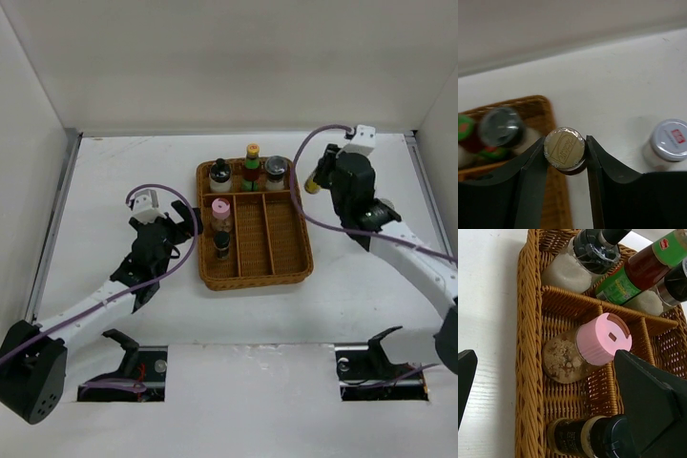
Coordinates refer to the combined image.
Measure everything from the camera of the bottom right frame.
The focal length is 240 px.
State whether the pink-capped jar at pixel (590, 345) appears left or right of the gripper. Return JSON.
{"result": "right"}
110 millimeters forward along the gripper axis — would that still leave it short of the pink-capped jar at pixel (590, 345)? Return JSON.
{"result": false}
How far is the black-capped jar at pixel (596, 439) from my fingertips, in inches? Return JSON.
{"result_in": 3.9}
